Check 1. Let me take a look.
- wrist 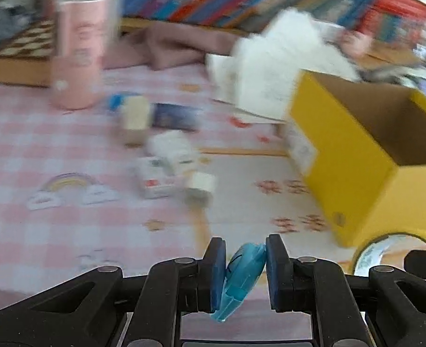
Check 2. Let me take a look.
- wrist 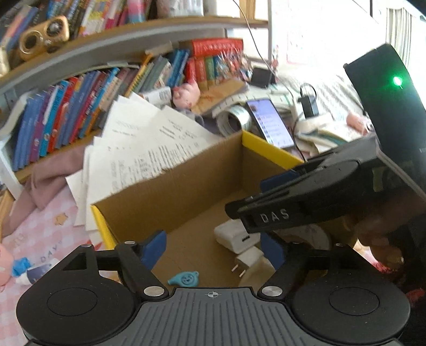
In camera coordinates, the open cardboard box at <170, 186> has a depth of 26.0 cm.
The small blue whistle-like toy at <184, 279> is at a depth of 23.1 cm.
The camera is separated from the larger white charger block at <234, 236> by 24.3 cm.
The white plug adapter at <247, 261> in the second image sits 23.3 cm from the camera.
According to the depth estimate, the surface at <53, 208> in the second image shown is 35.3 cm from the camera.
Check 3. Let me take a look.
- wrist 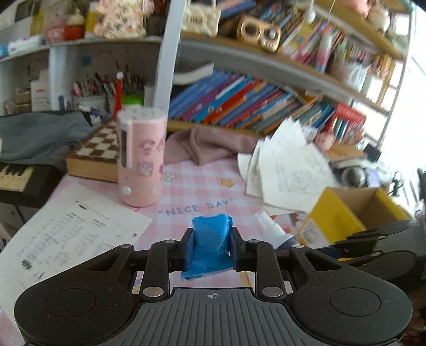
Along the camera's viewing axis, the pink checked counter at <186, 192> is 42.6 cm out.
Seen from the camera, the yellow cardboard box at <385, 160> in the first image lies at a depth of 31.4 cm.
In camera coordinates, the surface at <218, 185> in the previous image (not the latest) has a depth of 32.5 cm.
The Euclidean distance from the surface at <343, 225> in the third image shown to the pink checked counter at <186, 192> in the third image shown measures 31.3 cm.
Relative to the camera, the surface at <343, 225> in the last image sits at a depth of 27.3 cm.
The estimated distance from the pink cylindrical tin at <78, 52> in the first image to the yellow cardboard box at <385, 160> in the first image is 40.8 cm.
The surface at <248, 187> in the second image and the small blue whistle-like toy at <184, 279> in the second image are 19.2 cm apart.
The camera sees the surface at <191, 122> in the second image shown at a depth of 54.3 cm.
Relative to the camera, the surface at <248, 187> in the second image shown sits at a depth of 35.4 cm.
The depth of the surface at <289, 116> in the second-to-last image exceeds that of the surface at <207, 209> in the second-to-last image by 17.7 cm.
